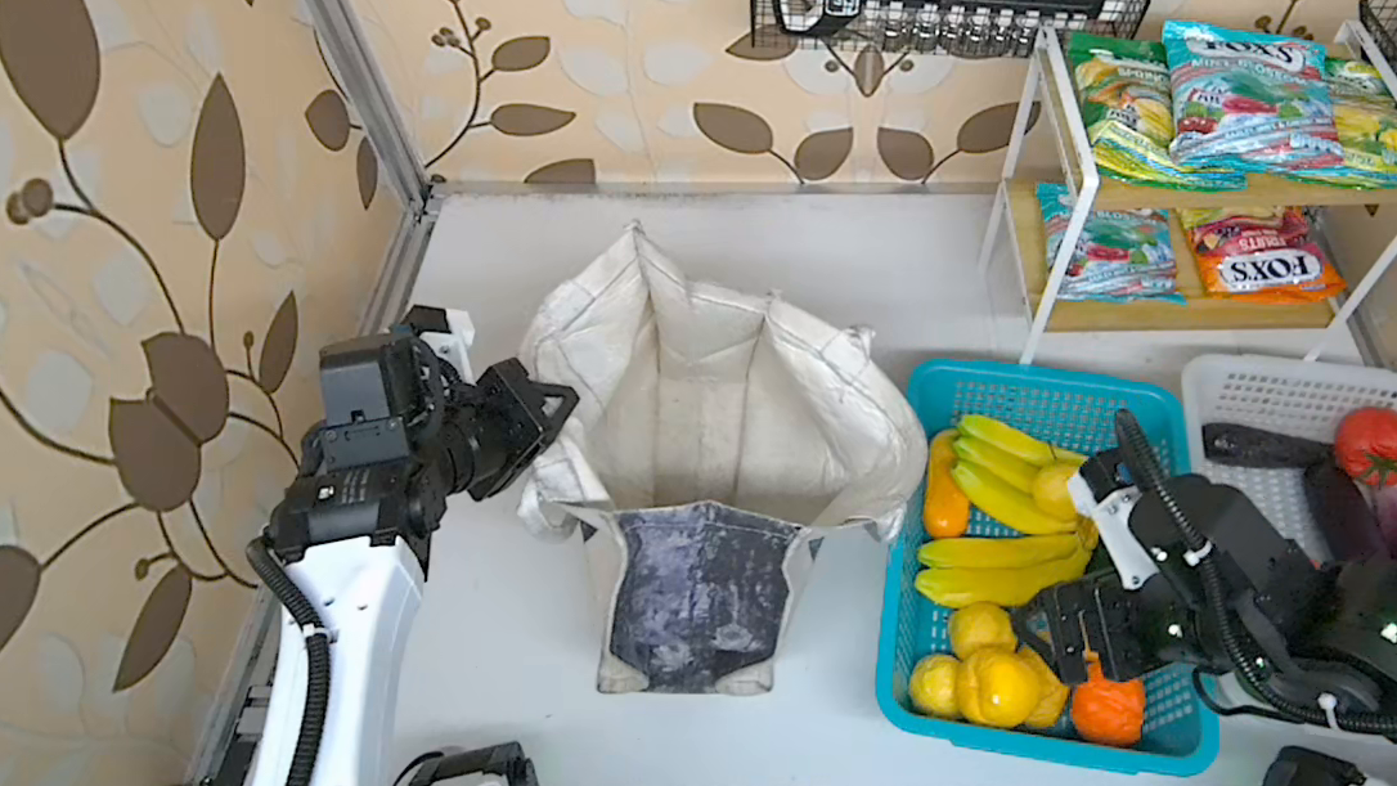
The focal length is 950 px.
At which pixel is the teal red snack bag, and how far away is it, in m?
(1243, 102), 0.758 m
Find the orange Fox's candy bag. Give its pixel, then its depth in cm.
(1265, 257), 91.6 cm
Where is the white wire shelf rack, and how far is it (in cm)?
(1055, 108), 79.7 cm
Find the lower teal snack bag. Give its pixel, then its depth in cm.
(1122, 256), 90.6 cm
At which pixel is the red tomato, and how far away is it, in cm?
(1378, 447), 89.3 cm
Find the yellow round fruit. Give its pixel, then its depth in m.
(933, 687), 0.795 m
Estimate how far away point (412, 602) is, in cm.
53.0
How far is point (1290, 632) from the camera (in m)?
0.53
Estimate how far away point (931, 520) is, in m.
0.90
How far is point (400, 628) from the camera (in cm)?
51.2
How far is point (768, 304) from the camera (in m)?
0.79
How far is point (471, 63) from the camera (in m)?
1.12
